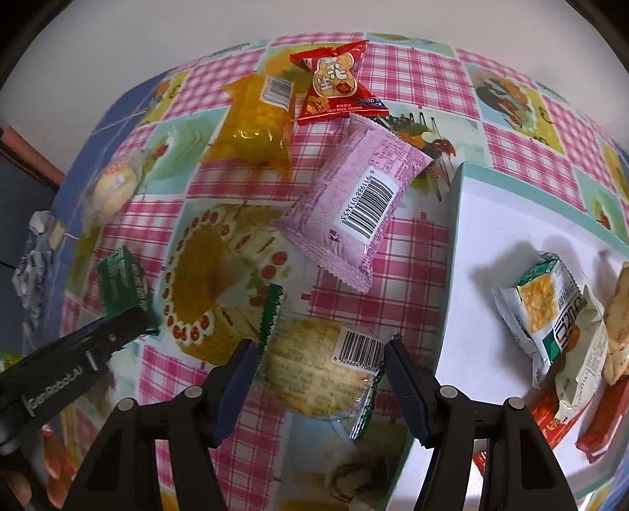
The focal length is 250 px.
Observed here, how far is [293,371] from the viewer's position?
10.7cm

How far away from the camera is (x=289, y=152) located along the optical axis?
0.557 ft

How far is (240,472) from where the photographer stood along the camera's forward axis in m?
0.112

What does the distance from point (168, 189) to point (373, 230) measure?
189 mm

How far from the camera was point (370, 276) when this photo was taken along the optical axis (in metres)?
0.128

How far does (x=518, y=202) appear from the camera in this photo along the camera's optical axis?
0.421 feet

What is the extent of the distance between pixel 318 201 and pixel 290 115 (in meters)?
0.090

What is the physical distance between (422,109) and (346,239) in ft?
0.522

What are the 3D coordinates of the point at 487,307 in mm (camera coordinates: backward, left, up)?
(-121, -105, -29)

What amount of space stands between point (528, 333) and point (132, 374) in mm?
276

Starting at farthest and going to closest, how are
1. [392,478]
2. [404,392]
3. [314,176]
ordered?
[314,176], [392,478], [404,392]

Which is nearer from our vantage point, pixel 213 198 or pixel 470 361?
pixel 470 361

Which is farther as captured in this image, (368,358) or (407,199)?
(407,199)

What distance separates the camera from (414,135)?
0.172 meters

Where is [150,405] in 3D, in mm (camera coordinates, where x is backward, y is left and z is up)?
(-59, 57, -49)

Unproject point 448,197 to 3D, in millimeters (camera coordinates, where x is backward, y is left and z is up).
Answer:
(-151, -92, 42)

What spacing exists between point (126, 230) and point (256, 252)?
15.3cm

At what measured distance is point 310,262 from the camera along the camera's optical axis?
0.151 meters

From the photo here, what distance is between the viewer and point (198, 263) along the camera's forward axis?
165mm

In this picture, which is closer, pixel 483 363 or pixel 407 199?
pixel 483 363

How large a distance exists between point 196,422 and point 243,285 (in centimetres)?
10.4

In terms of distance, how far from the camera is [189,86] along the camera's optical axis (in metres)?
0.259

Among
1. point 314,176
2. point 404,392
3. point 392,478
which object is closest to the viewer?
point 404,392
